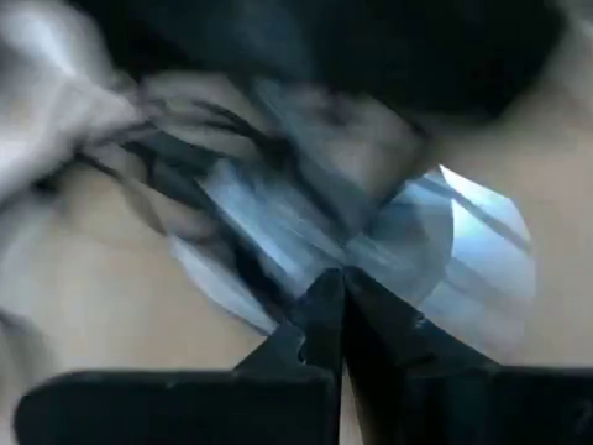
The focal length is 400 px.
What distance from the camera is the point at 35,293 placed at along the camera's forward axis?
0.17 meters

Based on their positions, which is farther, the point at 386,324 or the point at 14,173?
the point at 14,173

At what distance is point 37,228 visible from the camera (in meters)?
0.19

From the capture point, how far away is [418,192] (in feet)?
0.52

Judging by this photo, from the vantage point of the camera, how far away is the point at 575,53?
186 millimetres

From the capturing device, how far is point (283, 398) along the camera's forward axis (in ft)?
0.11

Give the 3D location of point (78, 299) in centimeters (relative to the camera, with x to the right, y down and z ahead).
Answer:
(-9.1, 3.2, 16.9)

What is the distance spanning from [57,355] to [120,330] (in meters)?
0.03

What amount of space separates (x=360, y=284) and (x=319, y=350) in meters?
0.03

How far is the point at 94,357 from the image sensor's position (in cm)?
15.4

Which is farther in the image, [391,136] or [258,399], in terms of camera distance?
[391,136]

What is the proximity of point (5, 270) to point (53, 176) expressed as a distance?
5.2 centimetres

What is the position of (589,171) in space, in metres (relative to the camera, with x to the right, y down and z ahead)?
(0.112, -0.020, 0.150)

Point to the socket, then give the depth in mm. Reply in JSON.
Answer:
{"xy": [468, 258], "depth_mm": 143}

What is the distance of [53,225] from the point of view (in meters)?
0.19

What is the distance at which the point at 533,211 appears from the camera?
14.6 centimetres

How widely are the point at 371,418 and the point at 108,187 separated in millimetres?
171

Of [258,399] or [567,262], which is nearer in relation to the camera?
[258,399]
